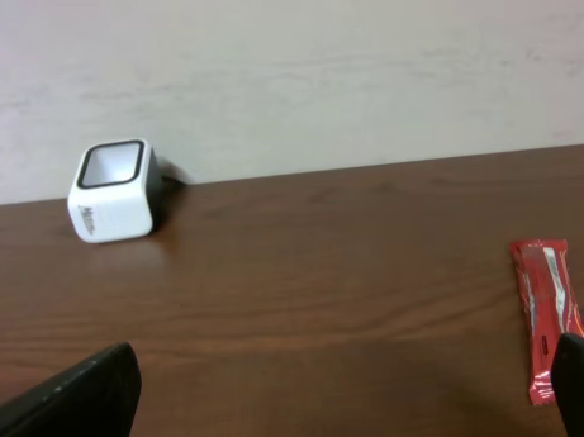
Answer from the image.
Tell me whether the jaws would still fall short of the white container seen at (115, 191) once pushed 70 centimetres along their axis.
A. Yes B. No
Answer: B.
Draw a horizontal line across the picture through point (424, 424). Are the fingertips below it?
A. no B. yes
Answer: A.
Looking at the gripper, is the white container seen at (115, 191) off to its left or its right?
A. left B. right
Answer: A.
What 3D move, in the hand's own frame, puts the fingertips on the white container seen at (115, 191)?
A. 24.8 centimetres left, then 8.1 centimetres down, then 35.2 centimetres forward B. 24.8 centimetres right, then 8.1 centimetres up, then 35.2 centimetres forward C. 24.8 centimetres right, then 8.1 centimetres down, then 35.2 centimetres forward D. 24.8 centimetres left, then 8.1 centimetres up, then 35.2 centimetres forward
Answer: A.
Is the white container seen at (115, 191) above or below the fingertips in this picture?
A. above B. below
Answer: A.
